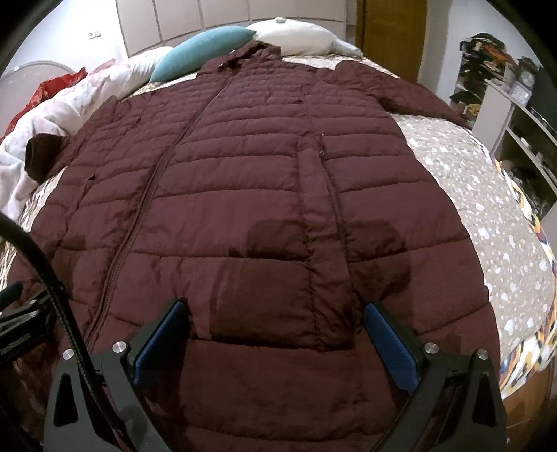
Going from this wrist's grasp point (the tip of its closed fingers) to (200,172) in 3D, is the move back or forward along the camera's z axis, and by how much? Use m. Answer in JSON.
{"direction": "forward", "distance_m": 0.029}

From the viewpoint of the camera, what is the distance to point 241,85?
11.78 inches

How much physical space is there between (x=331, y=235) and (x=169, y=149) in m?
0.184

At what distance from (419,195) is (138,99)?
1.780ft

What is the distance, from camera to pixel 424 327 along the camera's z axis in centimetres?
8.1

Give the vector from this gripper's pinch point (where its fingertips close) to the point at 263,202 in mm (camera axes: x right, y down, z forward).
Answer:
(-8, -60, 5)

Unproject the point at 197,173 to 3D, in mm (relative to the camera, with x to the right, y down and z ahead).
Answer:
(-62, -53, 158)

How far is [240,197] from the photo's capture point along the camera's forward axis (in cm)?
13.9

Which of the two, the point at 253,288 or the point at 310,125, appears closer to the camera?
the point at 253,288

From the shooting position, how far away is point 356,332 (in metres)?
0.094

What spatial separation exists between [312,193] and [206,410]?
0.456ft

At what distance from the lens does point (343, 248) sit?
0.112m

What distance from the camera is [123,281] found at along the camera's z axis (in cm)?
10.6

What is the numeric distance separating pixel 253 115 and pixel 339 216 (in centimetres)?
16.0

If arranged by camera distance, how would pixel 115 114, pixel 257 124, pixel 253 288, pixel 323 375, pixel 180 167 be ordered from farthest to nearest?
1. pixel 115 114
2. pixel 257 124
3. pixel 180 167
4. pixel 253 288
5. pixel 323 375

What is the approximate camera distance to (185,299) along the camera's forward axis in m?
0.102

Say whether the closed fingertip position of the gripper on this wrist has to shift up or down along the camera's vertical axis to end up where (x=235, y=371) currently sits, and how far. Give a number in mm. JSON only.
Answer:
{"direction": "down", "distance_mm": 24}

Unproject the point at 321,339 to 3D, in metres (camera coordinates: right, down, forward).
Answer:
(0.022, 0.047, 0.091)

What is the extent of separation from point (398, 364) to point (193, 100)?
1.340 ft

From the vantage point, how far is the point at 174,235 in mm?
125

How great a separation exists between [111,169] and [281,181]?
211 mm

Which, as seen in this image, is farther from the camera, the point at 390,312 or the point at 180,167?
the point at 180,167

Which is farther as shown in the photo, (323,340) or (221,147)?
(221,147)

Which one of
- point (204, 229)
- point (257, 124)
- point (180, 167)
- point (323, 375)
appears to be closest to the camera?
point (323, 375)

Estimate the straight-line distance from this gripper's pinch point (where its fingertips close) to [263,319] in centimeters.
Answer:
3.5

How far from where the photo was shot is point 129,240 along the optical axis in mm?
128

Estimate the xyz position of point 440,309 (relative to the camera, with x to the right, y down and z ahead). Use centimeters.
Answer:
(8.8, 3.7, 8.4)
